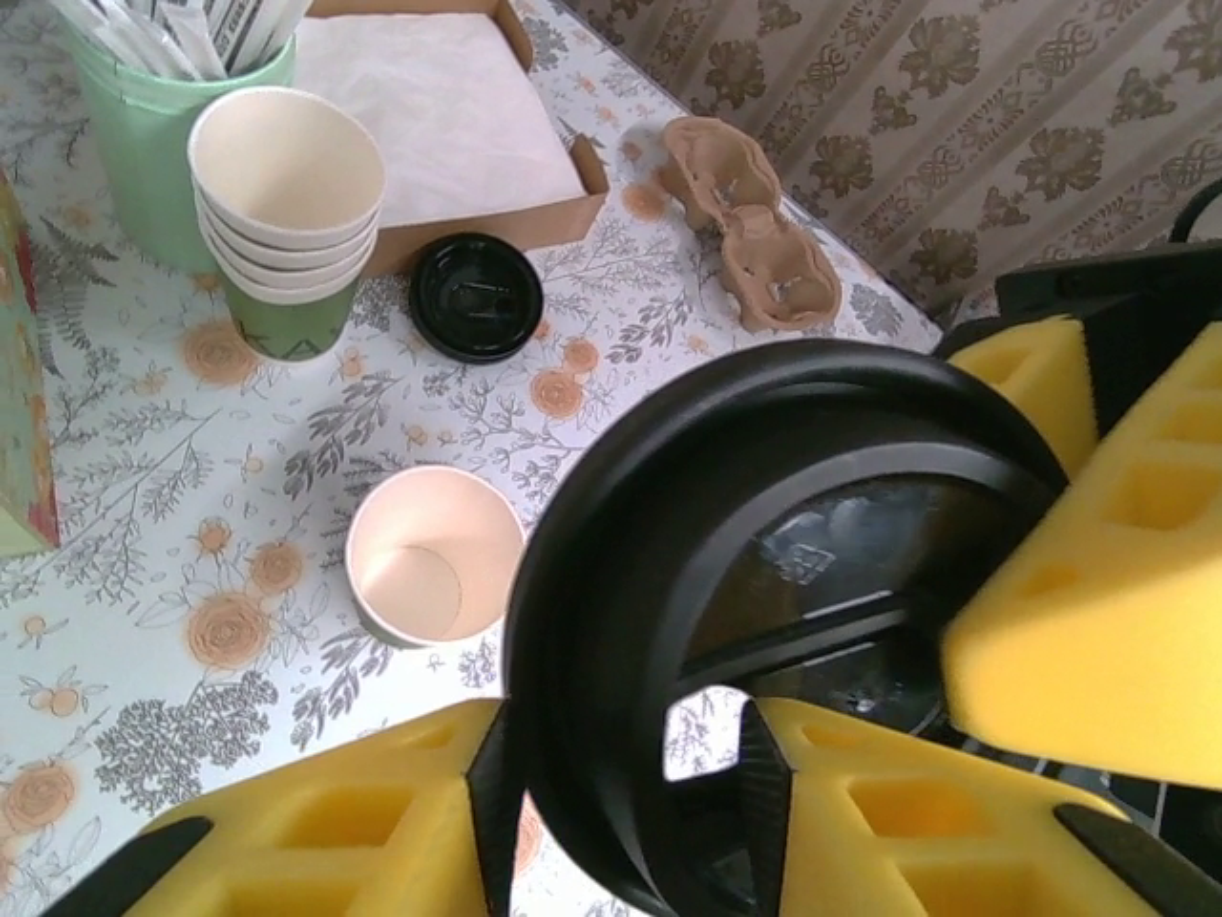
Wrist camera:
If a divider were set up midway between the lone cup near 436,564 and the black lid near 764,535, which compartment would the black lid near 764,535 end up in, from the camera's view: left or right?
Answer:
Right.
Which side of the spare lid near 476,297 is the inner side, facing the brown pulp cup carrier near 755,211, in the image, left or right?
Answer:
Right.
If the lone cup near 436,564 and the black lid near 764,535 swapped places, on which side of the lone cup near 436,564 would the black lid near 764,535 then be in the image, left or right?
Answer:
Left.
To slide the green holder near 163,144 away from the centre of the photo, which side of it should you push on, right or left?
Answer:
Right.
